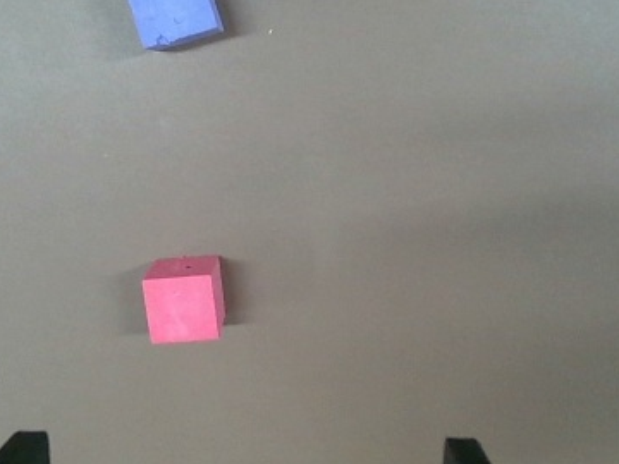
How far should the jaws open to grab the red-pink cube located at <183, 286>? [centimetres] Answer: That'd be about 6.6 cm.
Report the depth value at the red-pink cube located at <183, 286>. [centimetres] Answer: Estimated at 56.7 cm.
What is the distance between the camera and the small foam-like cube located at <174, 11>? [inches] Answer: Around 20.3 in.
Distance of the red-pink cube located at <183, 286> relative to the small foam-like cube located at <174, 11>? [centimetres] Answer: Roughly 22.4 cm in a straight line.
